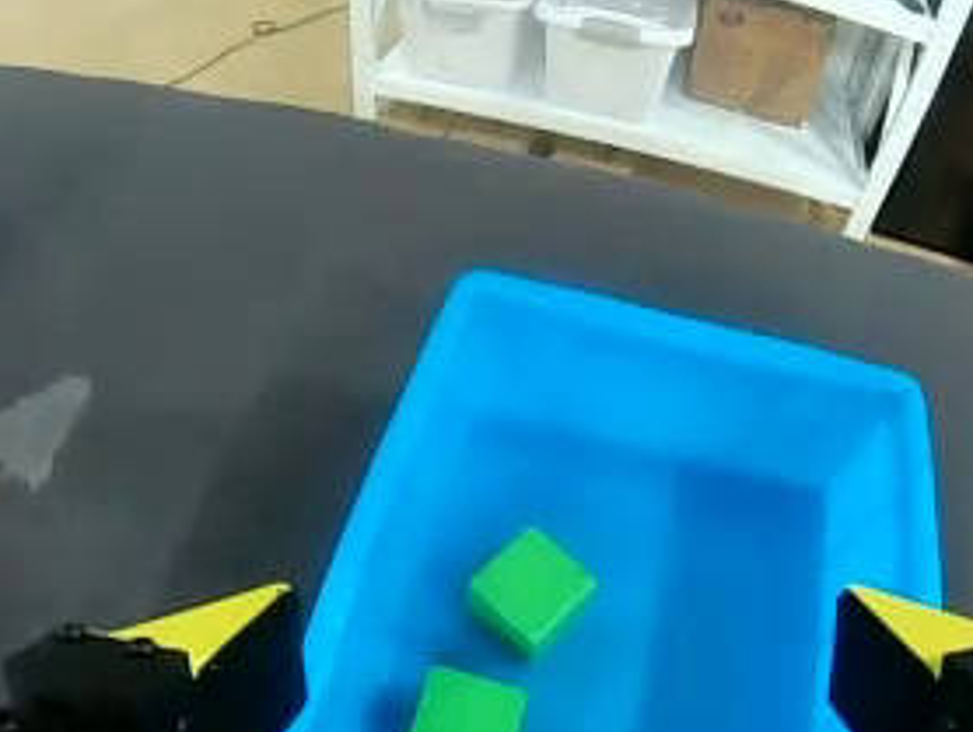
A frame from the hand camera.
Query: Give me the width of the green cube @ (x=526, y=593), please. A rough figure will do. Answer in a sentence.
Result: A grasp on the green cube @ (x=526, y=593) requires a jaw opening of about 3 centimetres.
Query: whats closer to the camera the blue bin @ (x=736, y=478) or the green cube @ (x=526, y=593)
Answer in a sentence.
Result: Looking at the blue bin @ (x=736, y=478) and the green cube @ (x=526, y=593), the camera sits closer to the green cube.
